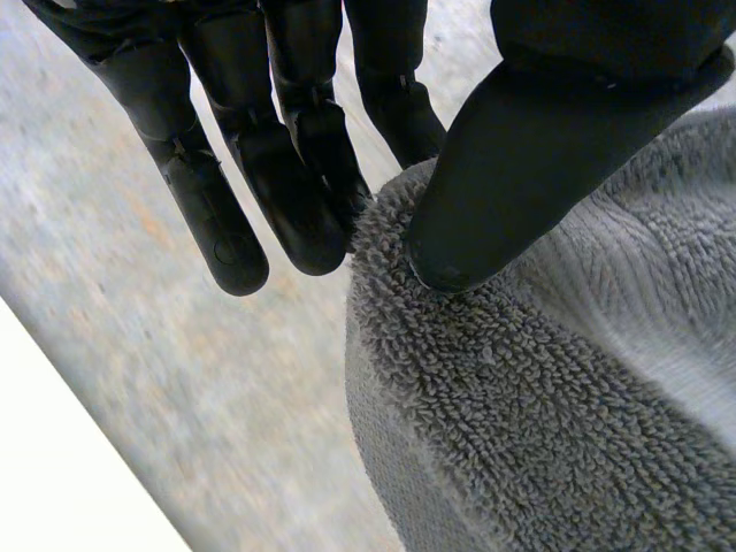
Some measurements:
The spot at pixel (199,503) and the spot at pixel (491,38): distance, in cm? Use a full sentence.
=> The direct distance between the spot at pixel (199,503) and the spot at pixel (491,38) works out to 84.1 cm.
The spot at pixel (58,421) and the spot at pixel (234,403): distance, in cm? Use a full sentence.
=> The direct distance between the spot at pixel (58,421) and the spot at pixel (234,403) works out to 22.6 cm.
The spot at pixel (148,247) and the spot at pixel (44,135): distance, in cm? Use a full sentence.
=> The direct distance between the spot at pixel (148,247) and the spot at pixel (44,135) works out to 22.8 cm.
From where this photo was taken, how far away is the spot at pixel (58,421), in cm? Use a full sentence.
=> From where the picture was taken, the spot at pixel (58,421) is about 59.4 cm away.
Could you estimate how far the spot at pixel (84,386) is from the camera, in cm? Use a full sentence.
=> In camera coordinates, the spot at pixel (84,386) has a depth of 62.4 cm.
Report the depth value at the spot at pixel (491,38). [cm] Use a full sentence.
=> The z-distance from the camera to the spot at pixel (491,38) is 73.9 cm.
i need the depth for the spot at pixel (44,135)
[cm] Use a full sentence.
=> From where the picture was taken, the spot at pixel (44,135) is about 65.6 cm away.
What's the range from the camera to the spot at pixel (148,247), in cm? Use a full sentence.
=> The scene depth at the spot at pixel (148,247) is 65.3 cm.
